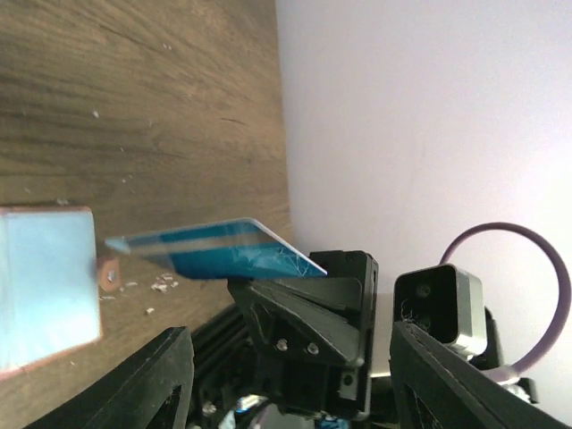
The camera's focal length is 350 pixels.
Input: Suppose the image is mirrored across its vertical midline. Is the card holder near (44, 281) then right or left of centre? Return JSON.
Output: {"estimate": "right"}
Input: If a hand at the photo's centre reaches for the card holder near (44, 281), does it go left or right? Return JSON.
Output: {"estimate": "left"}
